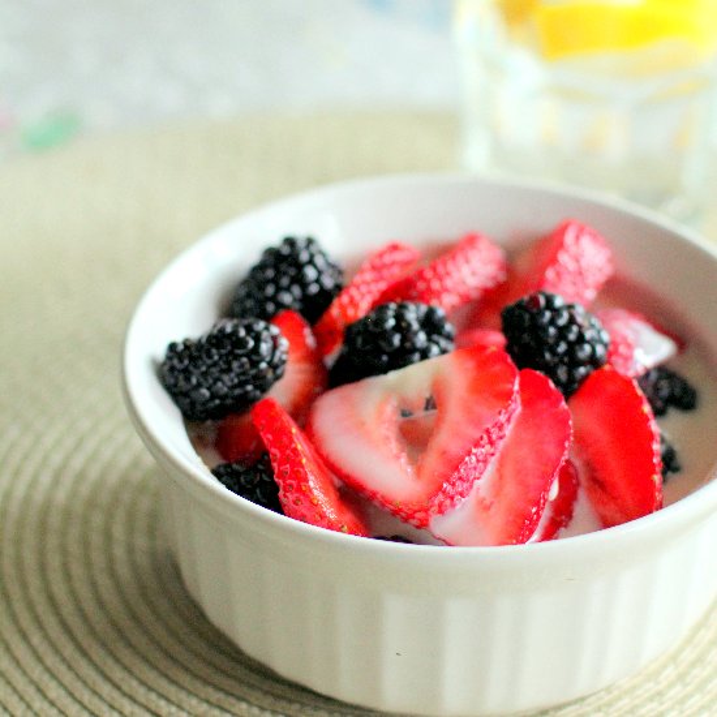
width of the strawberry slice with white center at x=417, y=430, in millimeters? 36 mm
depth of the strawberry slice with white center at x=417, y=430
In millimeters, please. 338 mm
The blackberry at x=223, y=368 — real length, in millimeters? 24 mm
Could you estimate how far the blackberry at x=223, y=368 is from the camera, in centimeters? 33.9 cm
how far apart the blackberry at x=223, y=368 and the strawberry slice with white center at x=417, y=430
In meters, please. 0.038 m
